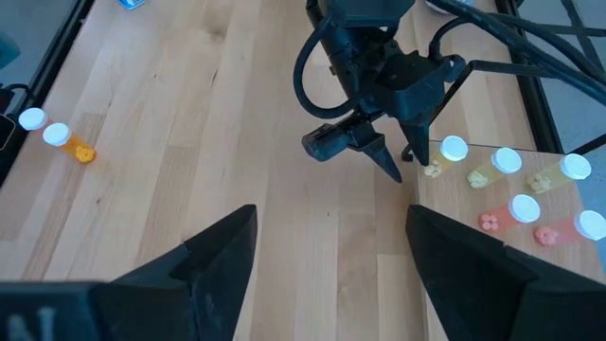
To reach the pink bottle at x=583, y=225, does the white cap at x=453, y=147 need to go left or right, judging by the image?

right

If the camera-carrying gripper advances 500 mm, do the fingertips travel past the point even with the white cap at x=453, y=147?

yep

Which way, up or down in the image, would the white cap at x=453, y=147 have to slide to end up at the pink bottle?

down

In the direction the gripper is pointing, would moving 100 mm take the fingertips beyond the pink bottle?

nope

